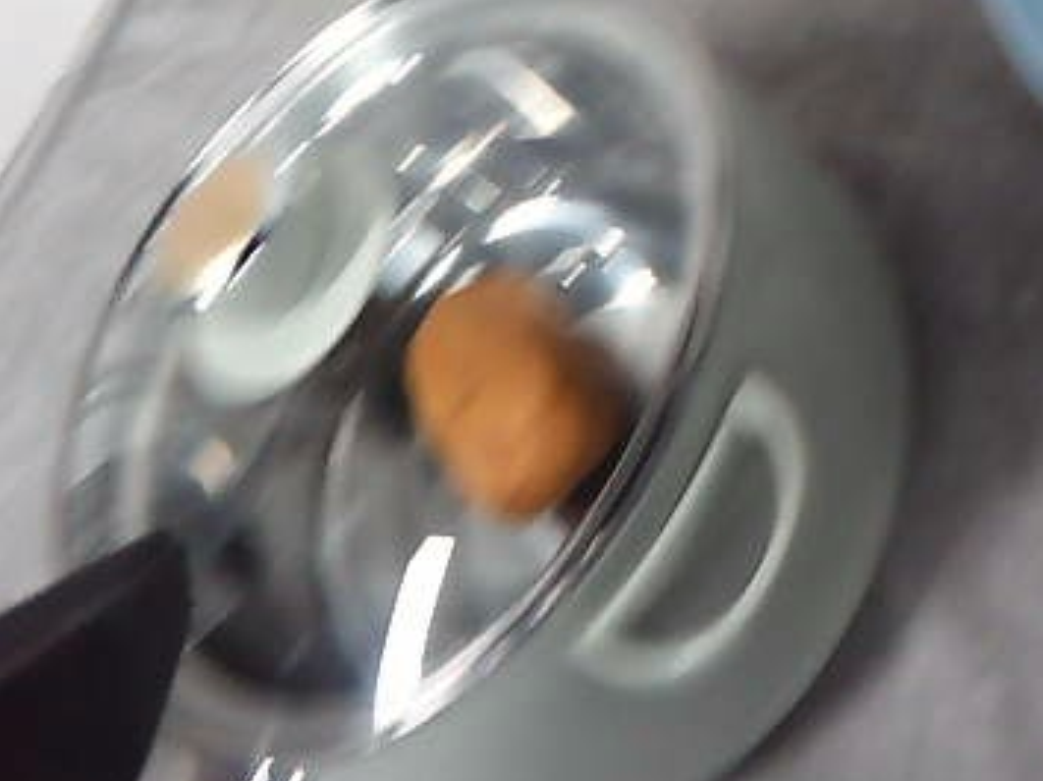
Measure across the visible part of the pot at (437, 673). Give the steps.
Physical span: about 22.7 cm
Opposite edges: (175, 743), (787, 142)
Span in the image = sqrt((787 - 175)^2 + (743 - 142)^2) = 858 px
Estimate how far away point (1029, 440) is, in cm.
40.1
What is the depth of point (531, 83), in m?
0.421
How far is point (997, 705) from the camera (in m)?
0.370
